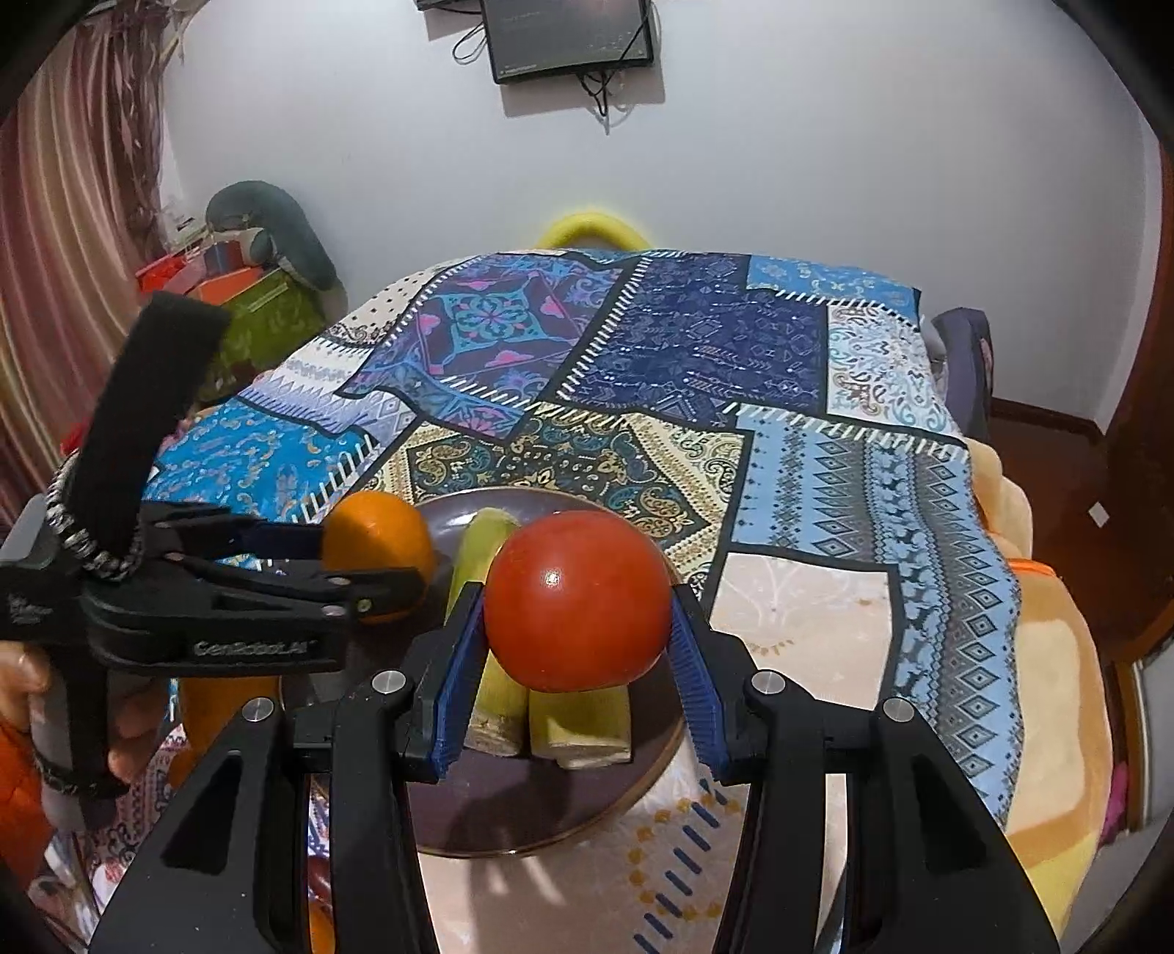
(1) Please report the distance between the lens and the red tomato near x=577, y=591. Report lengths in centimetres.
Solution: 9.5 centimetres from the camera.
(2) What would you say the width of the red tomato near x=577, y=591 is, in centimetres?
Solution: About 4.4 centimetres, judging by the image.
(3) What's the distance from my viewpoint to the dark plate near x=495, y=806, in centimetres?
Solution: Maybe 13.5 centimetres.
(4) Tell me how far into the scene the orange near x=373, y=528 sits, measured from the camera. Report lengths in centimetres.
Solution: About 18.5 centimetres from the camera.
